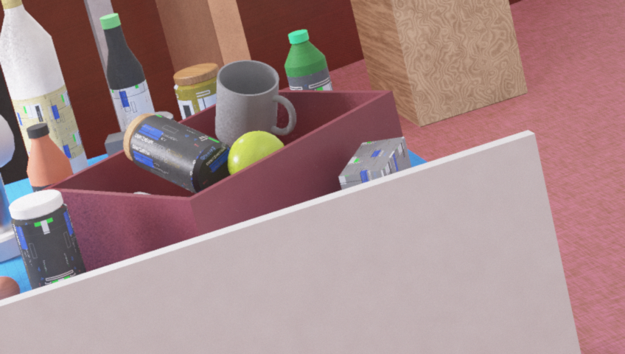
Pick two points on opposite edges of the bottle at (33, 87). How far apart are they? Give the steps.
Real size: about 8.6 cm
Endpoints: (10, 94), (63, 79)
Size in pixels = sqrt((63 - 10)^2 + (94 - 79)^2) = 55 px
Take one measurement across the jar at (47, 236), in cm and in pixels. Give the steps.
Real size: about 7.1 cm
Endpoints: (18, 245), (73, 229)
Size in pixels = sqrt((73 - 18)^2 + (245 - 229)^2) = 57 px
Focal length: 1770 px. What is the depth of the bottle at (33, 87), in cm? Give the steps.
Distance = focal length * real size / size in pixels = 1770 * 8.6 / 55 = 276.8 cm
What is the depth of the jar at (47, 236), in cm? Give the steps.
Distance = focal length * real size / size in pixels = 1770 * 7.1 / 57 = 220.5 cm
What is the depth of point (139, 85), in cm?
288.8
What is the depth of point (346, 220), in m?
2.04
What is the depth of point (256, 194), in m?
2.27
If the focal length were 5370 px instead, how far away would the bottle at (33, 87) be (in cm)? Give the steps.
Distance = focal length * real size / size in pixels = 5370 * 8.6 / 55 = 839.7 cm
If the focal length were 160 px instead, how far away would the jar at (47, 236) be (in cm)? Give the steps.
Distance = focal length * real size / size in pixels = 160 * 7.1 / 57 = 19.9 cm
